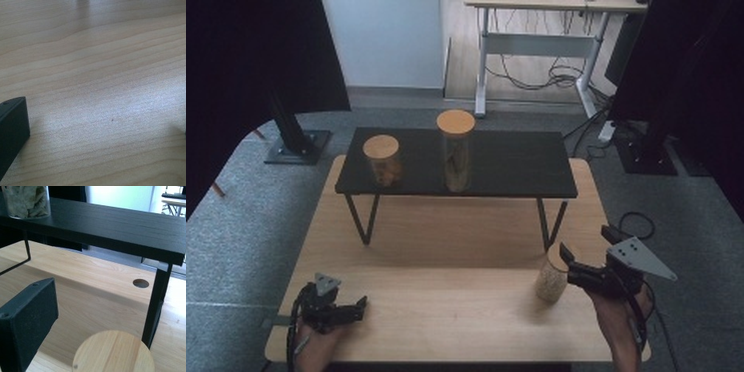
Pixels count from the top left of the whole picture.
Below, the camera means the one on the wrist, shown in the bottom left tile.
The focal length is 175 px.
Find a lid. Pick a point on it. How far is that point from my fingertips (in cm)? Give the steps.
Where the fingertips would meet: pixel (132, 288), depth ≈ 11.2 cm
Lid: pixel (113, 352), depth ≈ 15.0 cm
Forward = object depth - fingertip depth = 15.0 - 11.2 = 3.8 cm
Right of the fingertips ≈ -1.3 cm
Down from the fingertips ≈ 5.8 cm
Distance = √(forward² + right² + down²) = √(3.8² + (-1.3)² + 5.8²) = 7.1 cm
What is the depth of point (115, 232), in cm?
23.5
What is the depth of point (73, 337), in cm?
34.3
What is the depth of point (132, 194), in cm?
166.7
